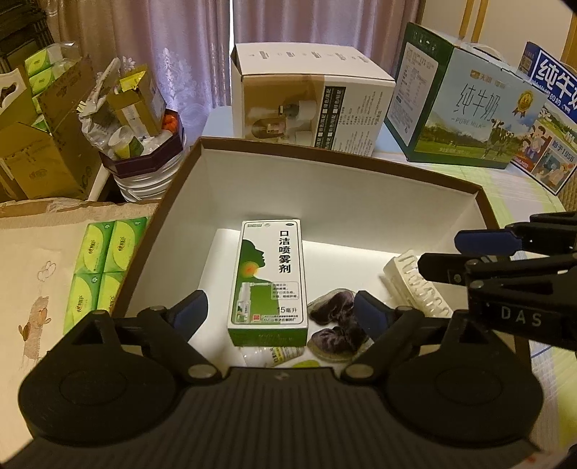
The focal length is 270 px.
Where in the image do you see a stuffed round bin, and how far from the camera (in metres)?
[141,144], 0.686 metres

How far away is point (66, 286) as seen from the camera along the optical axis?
0.481 m

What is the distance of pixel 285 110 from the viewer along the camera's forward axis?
0.268 metres

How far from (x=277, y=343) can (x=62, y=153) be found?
2.580ft

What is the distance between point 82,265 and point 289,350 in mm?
463

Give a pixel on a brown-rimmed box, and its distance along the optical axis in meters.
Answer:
[325,155], 0.189 meters

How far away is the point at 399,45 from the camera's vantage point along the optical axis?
0.934 metres

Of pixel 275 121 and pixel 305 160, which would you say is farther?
pixel 275 121

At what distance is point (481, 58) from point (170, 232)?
1.305 feet

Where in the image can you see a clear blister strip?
[415,285]

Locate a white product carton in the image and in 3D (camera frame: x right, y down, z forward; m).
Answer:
(310, 105), at (0.031, -0.133, 0.268)

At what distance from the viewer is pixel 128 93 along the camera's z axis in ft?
1.910

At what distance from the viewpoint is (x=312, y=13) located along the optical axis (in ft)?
2.890

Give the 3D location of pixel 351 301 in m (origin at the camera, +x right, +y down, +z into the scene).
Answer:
(0.054, 0.056, 0.199)

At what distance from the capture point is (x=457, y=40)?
0.803 feet

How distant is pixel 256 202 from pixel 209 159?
0.058m

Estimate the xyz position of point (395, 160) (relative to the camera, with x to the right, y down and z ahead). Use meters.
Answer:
(0.170, -0.103, 0.368)

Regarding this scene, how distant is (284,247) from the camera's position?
0.718ft

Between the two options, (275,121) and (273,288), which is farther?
(275,121)

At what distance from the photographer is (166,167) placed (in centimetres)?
76.3
